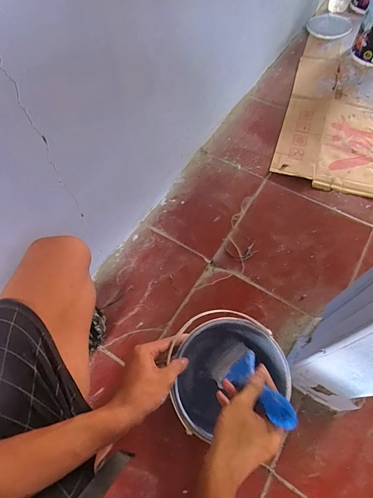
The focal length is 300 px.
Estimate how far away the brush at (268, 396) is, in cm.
43.0
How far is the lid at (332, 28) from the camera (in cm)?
131.2
